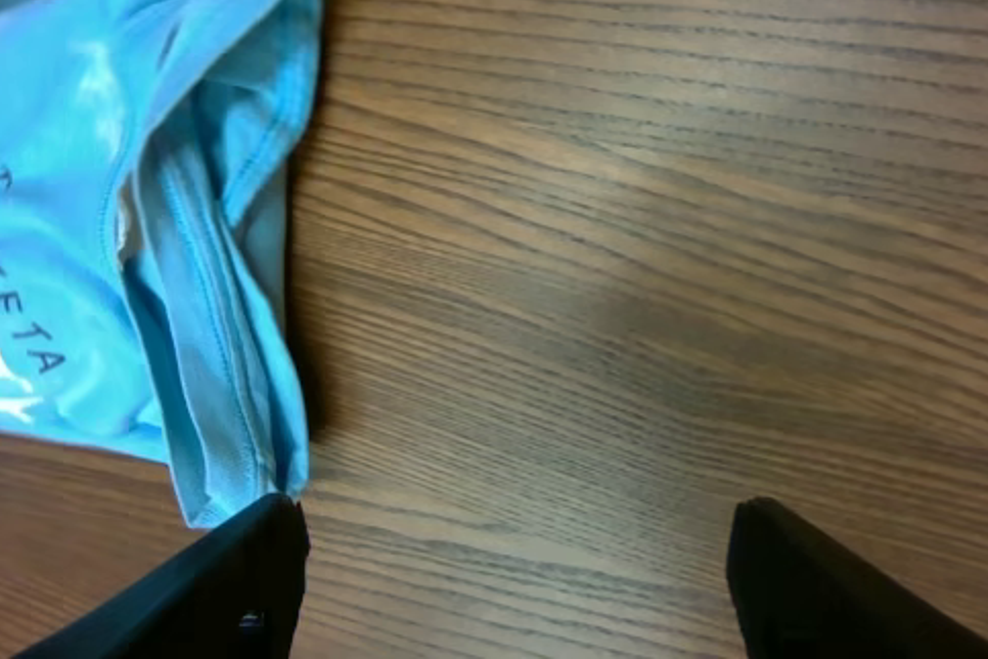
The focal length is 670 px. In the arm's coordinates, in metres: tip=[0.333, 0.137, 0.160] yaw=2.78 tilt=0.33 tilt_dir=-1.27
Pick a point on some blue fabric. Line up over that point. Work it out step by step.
Blue fabric: at (93, 107)
Going straight down, the gripper lands at: (607, 305)
Offset right in the picture ≈ -0.190 m
Offset up in the picture ≈ 0.073 m
Picture right, in the arm's axes = (cos(yaw), sin(yaw)) = (cos(2.78), sin(2.78)) = (-0.935, 0.354)
Picture up, in the arm's axes = (-sin(yaw), cos(yaw)) = (-0.354, -0.935)
Move = offset right × picture right + offset up × picture up = -0.190 × (-0.935, 0.354) + 0.073 × (-0.354, -0.935) = (0.152, -0.136) m
New position = tip + move = (0.333, 0.137) + (0.152, -0.136) = (0.485, 0.001) m
Distance to move = √(0.152² + (-0.136)²) = 0.204 m
Lined up before the move (within 0.02 m)? 0.204 ≥ 0.02, so no
